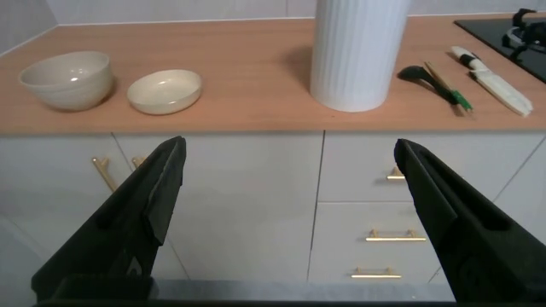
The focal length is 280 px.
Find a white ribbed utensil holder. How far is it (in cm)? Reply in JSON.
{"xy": [361, 25], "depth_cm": 33.6}
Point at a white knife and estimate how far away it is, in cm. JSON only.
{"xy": [493, 83], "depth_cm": 45.6}
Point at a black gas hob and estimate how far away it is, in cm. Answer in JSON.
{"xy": [497, 32], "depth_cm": 64.3}
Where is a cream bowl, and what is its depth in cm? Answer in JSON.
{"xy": [165, 90], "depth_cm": 48.2}
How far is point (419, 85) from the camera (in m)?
0.47
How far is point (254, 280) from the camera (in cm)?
84.4
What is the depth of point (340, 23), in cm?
34.5
